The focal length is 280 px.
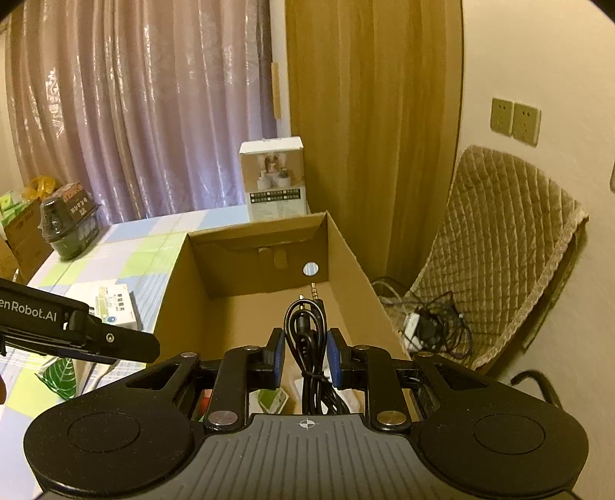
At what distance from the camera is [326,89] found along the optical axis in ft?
2.002

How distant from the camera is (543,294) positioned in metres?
0.454

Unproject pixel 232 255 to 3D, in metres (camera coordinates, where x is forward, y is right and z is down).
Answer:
(0.419, -0.109, -0.016)

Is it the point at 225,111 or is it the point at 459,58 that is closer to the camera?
the point at 459,58

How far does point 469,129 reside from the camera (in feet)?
2.148

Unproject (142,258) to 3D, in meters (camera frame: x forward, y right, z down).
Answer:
(0.574, -0.367, -0.019)

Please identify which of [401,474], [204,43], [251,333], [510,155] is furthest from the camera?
[204,43]

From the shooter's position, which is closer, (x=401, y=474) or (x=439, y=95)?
(x=401, y=474)

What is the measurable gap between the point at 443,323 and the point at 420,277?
0.196 metres

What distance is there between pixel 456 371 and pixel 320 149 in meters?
0.709

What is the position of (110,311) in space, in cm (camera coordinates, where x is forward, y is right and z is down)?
(39.0, -32.0, 7.4)

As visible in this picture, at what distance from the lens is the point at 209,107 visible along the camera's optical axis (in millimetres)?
1276

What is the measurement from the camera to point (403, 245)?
3.016 feet

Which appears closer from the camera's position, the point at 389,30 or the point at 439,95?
the point at 389,30

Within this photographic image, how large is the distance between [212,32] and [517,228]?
5.018 ft

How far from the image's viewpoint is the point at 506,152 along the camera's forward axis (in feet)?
1.767

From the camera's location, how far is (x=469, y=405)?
55 mm

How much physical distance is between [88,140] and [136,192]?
45.5 centimetres

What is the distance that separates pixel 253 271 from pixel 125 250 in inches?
15.73

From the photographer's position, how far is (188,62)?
1.116m

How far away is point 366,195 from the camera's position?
79.6 centimetres

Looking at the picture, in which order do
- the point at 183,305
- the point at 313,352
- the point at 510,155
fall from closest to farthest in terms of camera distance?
the point at 313,352 → the point at 183,305 → the point at 510,155

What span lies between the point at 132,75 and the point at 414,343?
5.700 ft
